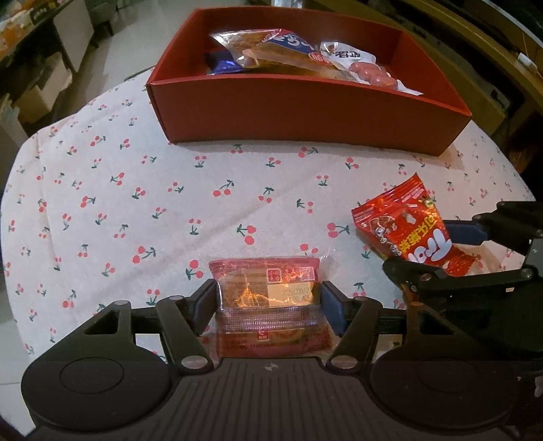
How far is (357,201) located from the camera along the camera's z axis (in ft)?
0.642

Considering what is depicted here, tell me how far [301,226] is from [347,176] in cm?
6.4

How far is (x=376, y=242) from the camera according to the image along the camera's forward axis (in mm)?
170

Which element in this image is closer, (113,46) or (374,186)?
(374,186)

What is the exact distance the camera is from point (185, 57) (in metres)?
0.205

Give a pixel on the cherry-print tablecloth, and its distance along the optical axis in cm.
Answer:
(135,189), 18.9 cm

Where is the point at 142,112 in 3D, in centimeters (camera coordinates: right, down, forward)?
(-13.7, -12.5, 22.6)

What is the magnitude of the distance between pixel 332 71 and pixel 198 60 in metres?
0.168

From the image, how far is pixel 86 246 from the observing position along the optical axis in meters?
0.166

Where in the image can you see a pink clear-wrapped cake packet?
(267,291)

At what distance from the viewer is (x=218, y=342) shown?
0.406 feet

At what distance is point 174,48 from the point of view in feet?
0.577

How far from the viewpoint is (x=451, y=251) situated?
0.161m

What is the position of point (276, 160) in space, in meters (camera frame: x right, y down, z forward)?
(0.005, -0.057, 0.206)

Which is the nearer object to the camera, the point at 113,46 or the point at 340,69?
the point at 340,69

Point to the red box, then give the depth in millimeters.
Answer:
[305,115], 185 millimeters

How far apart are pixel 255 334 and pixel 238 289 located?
2.6 centimetres

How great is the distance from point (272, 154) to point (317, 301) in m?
0.129

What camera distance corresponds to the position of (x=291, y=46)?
0.553 feet

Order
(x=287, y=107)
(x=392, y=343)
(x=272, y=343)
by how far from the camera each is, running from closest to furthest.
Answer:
(x=272, y=343)
(x=392, y=343)
(x=287, y=107)

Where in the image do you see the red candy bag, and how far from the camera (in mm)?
(411, 231), 163 mm
